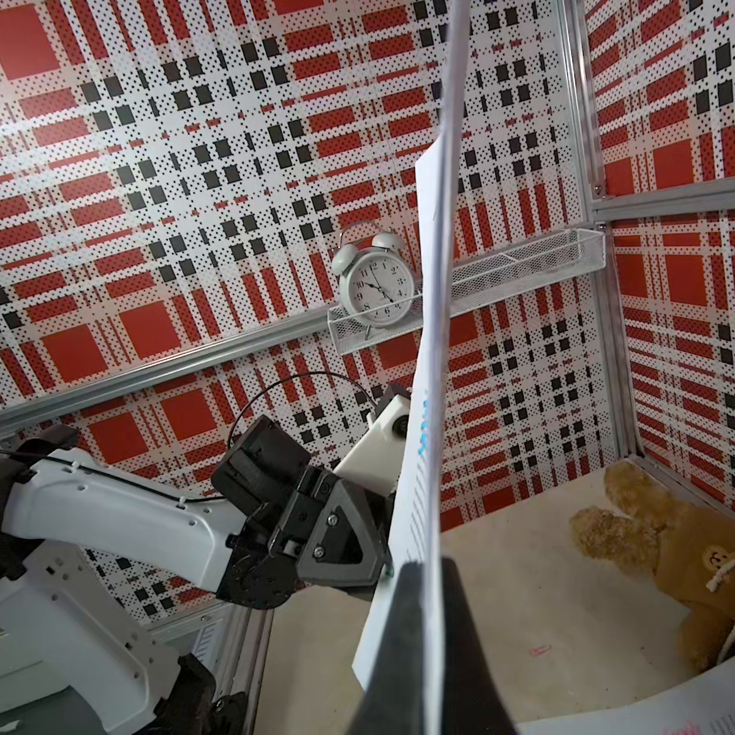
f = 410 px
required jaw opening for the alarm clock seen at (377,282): 11.1 cm.
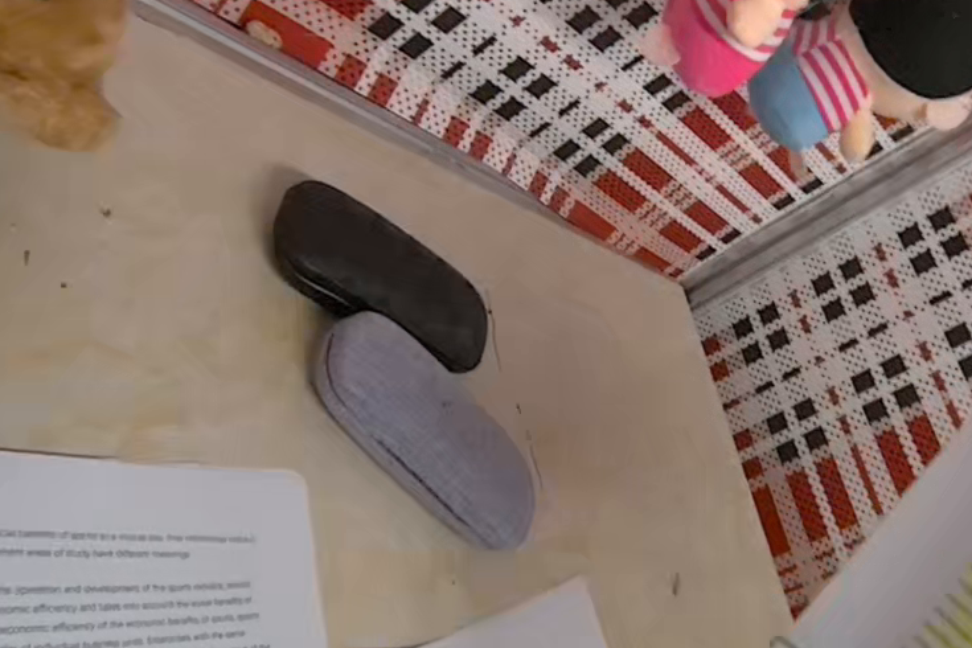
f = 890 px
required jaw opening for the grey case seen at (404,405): 5.9 cm.
